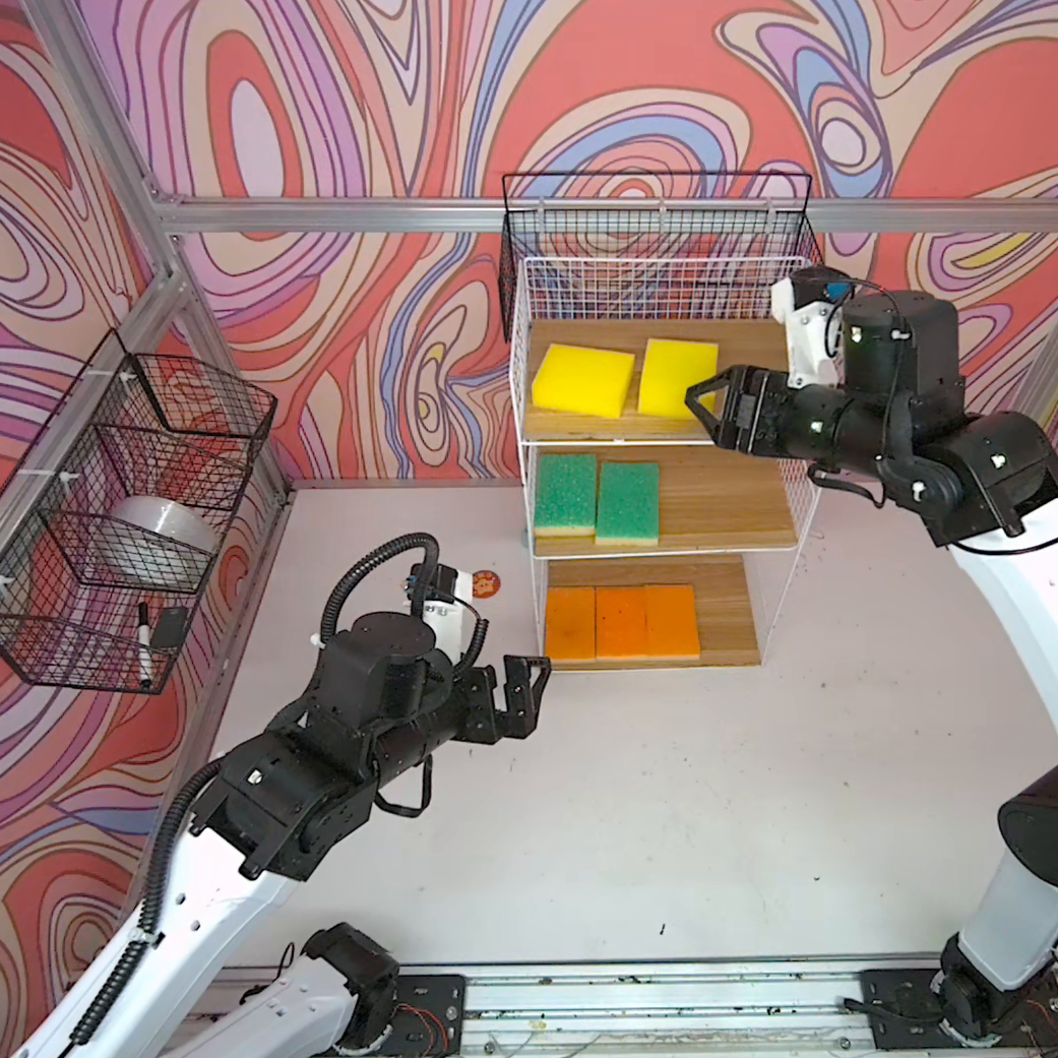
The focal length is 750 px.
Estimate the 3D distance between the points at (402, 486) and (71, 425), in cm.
55.6
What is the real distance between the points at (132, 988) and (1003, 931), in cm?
61.8
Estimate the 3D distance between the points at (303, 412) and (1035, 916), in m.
1.117
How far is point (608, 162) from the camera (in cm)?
90.9
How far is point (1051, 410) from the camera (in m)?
1.137
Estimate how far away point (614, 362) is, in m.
0.730
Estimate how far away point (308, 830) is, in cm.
44.7
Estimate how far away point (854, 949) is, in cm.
79.0
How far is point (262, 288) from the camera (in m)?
1.003
